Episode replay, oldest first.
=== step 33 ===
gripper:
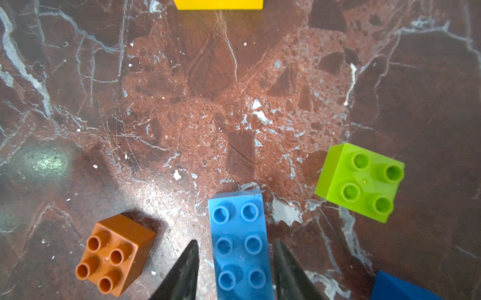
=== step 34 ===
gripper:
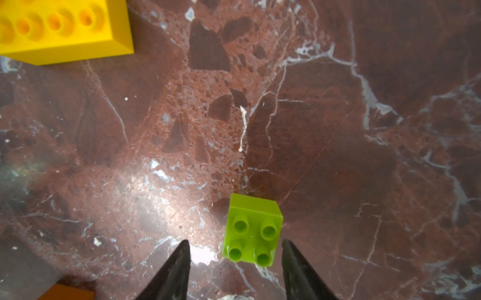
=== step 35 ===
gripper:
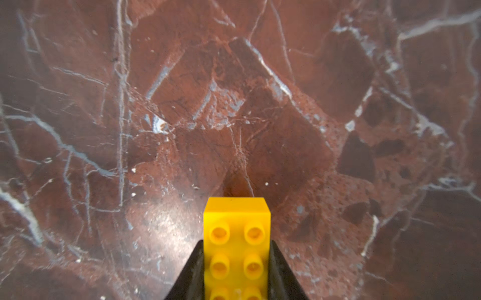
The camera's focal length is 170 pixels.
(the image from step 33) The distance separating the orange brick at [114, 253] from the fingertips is 7.4 centimeters.
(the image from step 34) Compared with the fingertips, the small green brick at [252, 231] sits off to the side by 1.0 centimeters to the right.
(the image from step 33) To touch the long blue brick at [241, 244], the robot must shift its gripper 0.3 centimeters to the right, 0.3 centimeters up and 0.0 centimeters forward.
